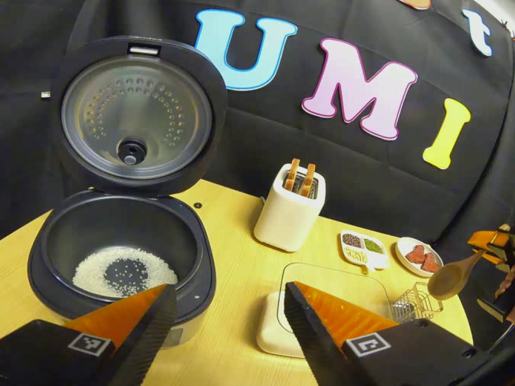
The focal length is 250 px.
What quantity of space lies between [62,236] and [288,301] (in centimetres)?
29.9

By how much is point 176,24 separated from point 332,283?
955 millimetres

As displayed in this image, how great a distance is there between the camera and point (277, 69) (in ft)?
2.127

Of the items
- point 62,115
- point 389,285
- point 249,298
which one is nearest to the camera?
point 62,115

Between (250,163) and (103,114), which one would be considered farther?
(250,163)

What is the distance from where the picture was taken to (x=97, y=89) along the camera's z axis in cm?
22.3

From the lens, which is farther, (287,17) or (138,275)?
(287,17)

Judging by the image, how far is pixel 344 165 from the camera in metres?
0.756

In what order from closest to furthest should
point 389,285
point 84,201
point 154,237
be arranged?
point 84,201 < point 154,237 < point 389,285

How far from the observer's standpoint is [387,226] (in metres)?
0.829

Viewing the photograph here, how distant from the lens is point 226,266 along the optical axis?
48.3cm

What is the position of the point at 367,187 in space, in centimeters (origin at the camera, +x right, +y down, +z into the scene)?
(37.6, -1.6, 77.7)

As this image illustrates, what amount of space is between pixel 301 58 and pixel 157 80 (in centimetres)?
55.8

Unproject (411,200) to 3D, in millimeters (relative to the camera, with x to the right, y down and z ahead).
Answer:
(570, 41, 779)

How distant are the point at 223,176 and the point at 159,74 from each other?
574 millimetres

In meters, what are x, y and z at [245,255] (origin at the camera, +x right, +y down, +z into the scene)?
(-0.024, 0.159, 0.531)

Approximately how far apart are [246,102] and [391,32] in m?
0.580

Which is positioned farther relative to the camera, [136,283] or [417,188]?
[417,188]

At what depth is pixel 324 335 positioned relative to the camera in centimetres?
8.7

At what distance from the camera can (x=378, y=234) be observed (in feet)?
2.466

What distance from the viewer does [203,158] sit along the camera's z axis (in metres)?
0.337

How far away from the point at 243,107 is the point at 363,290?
0.652 m

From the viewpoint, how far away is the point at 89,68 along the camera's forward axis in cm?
19.2
